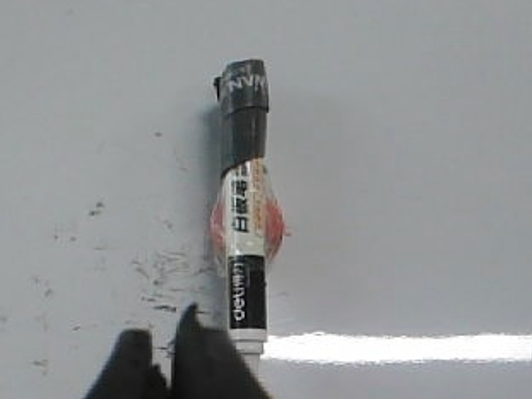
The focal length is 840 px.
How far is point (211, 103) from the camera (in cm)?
36.3
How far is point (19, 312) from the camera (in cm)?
34.5
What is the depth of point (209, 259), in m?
0.35
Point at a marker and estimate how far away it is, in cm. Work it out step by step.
Position in the image: (247, 220)
Endpoints: (212, 215), (281, 215)
Span in the image = 281 − 212 = 69 px
Actual span ≈ 2.8 cm
Depth = focal length × actual span ÷ span in the image = 840 × 2.8 ÷ 69 = 34.1 cm
